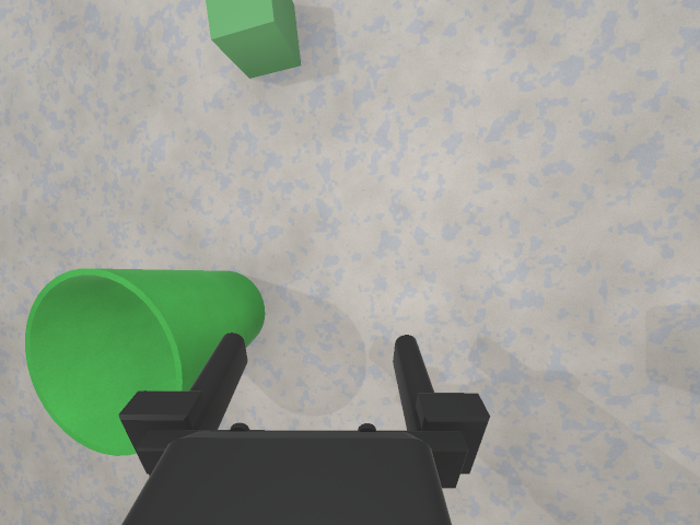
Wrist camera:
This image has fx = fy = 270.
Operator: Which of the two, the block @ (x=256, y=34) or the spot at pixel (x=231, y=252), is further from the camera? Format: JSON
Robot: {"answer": "spot at pixel (x=231, y=252)"}
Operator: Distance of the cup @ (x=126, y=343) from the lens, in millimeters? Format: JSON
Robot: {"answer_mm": 167}
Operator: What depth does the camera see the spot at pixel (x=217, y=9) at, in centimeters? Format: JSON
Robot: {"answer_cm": 15.0}
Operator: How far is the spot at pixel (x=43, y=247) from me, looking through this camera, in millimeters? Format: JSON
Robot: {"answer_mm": 244}
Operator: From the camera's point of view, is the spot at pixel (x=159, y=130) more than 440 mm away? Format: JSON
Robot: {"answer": false}
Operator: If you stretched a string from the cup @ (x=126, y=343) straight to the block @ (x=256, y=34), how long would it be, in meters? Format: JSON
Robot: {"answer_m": 0.200}
